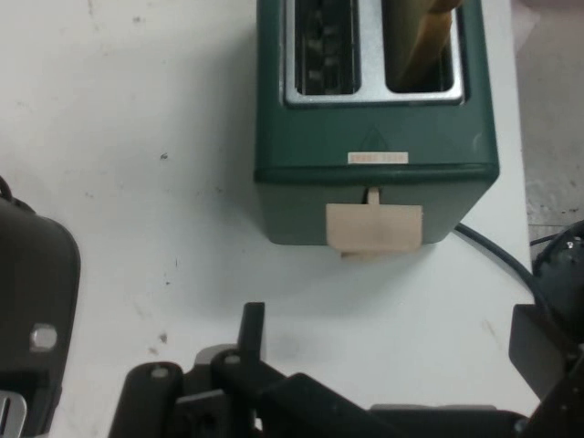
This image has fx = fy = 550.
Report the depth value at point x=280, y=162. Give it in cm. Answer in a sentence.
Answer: Point x=280, y=162 lies at roughly 29 cm from the camera.
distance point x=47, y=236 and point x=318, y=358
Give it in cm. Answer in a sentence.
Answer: A straight line from point x=47, y=236 to point x=318, y=358 would be 22 cm long.
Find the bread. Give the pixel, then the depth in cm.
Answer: x=427, y=41, 29 cm
